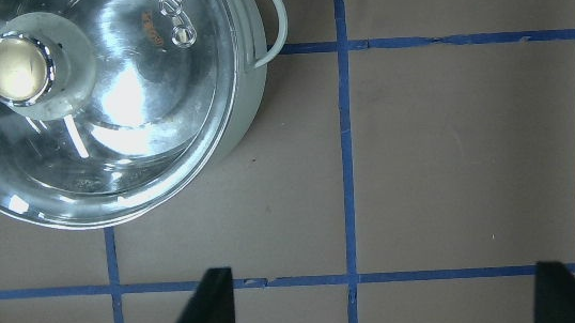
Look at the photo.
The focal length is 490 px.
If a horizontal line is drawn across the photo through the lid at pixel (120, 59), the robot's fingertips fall below it.
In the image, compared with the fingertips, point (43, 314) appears lower.
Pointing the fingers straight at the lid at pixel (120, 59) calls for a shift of 0.21 meters to the left and 0.07 meters up.
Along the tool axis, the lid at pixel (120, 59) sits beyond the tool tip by 0.27 meters.
